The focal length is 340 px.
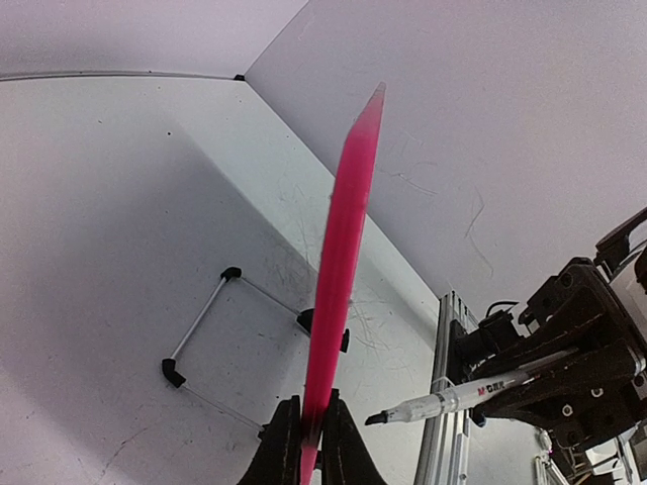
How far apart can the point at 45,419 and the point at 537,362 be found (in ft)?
0.952

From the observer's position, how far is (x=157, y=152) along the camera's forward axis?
404 millimetres

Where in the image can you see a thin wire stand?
(198, 321)

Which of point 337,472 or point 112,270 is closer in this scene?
point 337,472

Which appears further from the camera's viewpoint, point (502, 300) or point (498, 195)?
point (502, 300)

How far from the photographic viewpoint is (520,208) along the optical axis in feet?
2.176

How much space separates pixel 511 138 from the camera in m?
0.628

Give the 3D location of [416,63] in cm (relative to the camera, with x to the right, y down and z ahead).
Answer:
(21.6, -36.9, 65.0)

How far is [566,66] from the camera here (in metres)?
0.530

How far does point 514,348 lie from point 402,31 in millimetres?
714

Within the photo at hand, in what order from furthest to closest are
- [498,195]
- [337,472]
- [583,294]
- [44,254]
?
[498,195]
[44,254]
[583,294]
[337,472]

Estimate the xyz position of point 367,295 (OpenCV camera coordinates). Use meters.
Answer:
(0.086, 0.097, 0.552)

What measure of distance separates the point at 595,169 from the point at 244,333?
768 mm

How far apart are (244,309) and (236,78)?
64.0 centimetres

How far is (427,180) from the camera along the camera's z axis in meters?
0.721

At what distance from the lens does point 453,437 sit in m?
0.450

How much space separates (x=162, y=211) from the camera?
0.352 meters

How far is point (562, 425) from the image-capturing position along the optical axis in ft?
0.438
